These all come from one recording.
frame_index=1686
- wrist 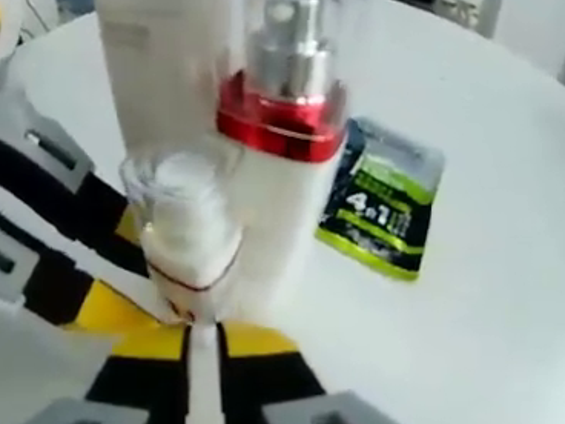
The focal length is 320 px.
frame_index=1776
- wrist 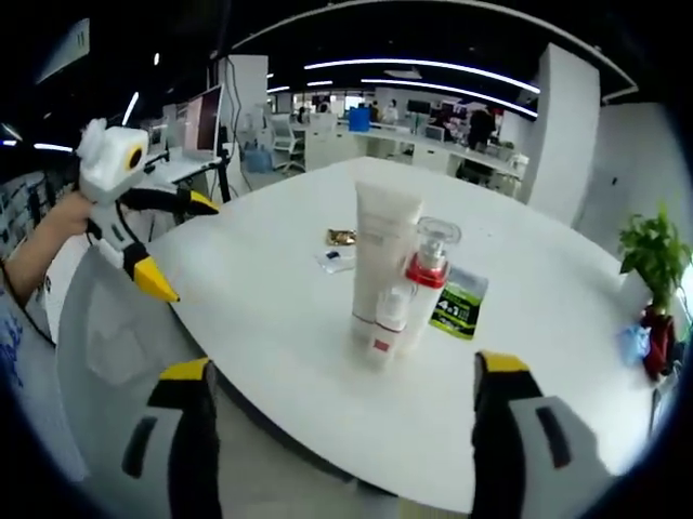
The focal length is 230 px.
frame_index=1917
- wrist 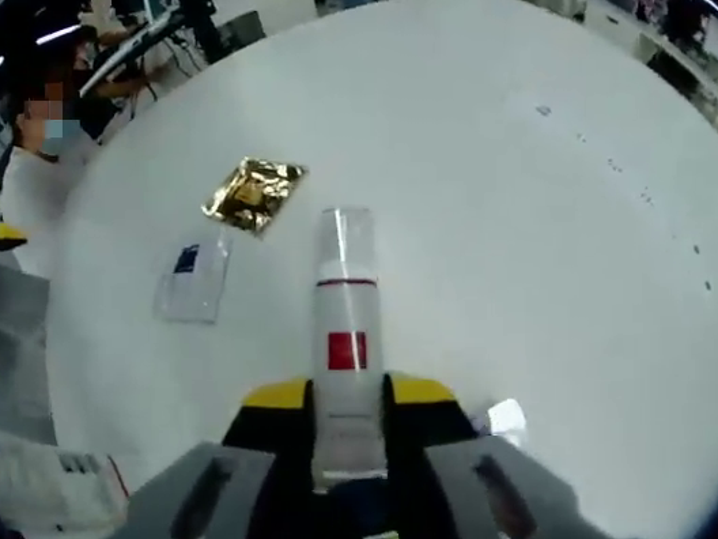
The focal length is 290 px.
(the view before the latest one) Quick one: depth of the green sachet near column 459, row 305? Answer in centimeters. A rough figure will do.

32

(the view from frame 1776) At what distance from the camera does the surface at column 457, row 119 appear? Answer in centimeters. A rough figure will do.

347

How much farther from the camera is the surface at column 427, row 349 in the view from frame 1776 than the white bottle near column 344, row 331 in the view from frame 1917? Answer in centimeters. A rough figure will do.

15

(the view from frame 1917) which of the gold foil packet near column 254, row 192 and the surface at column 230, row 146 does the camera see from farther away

surface at column 230, row 146

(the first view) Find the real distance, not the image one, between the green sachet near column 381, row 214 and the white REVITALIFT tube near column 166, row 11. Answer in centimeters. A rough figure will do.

20

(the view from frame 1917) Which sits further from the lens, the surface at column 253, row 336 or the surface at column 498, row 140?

surface at column 498, row 140

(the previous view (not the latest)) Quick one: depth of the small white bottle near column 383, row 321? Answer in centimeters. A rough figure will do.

19

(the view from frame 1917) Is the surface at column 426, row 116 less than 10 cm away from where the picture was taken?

no

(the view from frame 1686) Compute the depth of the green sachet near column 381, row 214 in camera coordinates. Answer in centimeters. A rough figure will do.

23

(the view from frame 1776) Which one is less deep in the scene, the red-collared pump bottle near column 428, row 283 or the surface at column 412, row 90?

red-collared pump bottle near column 428, row 283

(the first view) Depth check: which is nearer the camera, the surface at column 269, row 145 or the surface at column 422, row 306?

surface at column 269, row 145

